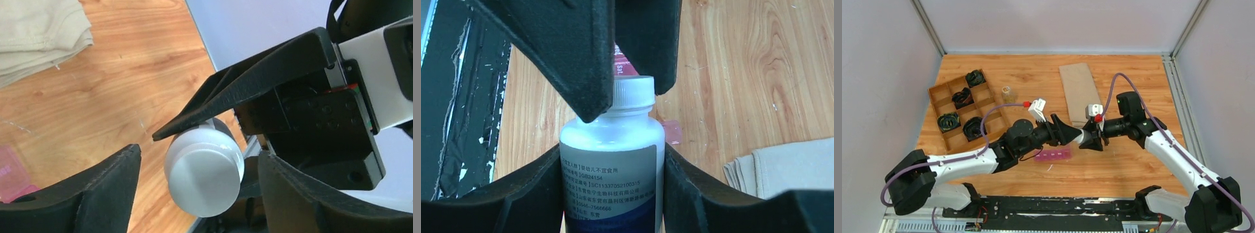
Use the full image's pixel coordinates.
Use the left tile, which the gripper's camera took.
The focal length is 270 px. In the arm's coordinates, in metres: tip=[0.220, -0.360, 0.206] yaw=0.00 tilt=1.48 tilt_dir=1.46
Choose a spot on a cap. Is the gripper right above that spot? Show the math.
Cap: at (204, 175)
Going straight down, the gripper lands at: (198, 154)
Gap right in the image ≈ 0.000 m
Gap up in the image ≈ -0.013 m
Image right, in the arm's axes = (cos(yaw), sin(yaw)) = (cos(0.00), sin(0.00)) = (1.000, 0.000)
Image up, in the arm's axes = (-sin(yaw), cos(yaw)) = (0.000, 1.000)
Move = gap right × image right + gap up × image up = 0.000 × (1.000, 0.000) + (-0.013) × (0.000, 1.000) = (0.000, -0.013) m
New position = tip + move = (0.220, -0.360) + (0.000, -0.013) = (0.220, -0.373) m
Distance to move = √(0.000² + (-0.013)²) = 0.013 m
Lined up (within 0.02 m)? 0.013 < 0.02, so yes
